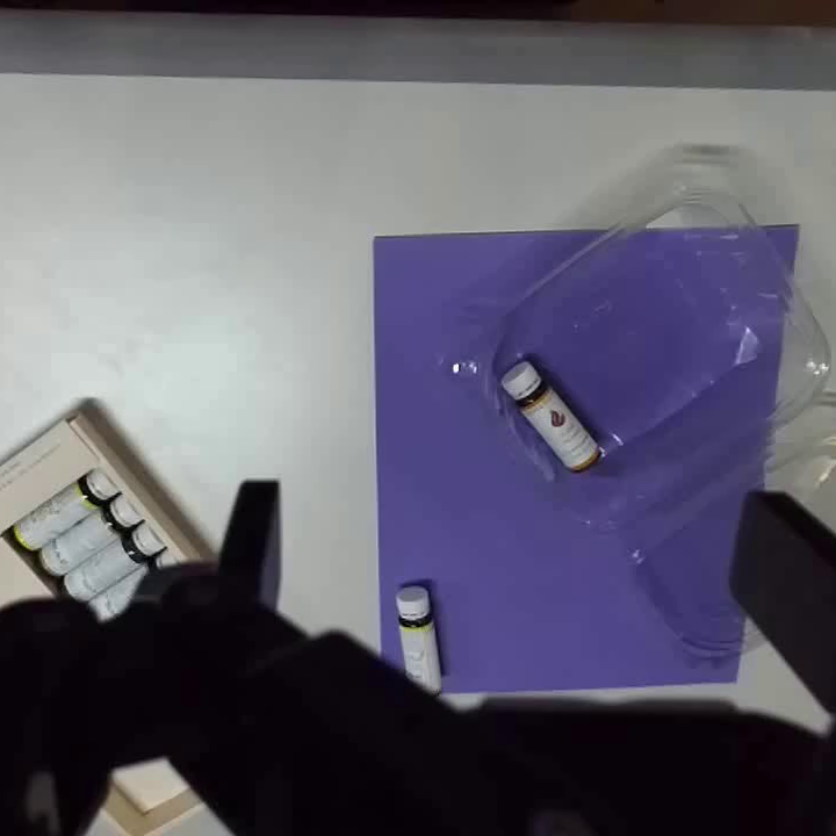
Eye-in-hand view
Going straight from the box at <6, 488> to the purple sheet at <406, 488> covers 26 centimeters.
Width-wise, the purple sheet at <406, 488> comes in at 26 centimeters.
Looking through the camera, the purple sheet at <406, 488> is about 57 centimeters away.
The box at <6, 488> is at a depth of 54 centimeters.
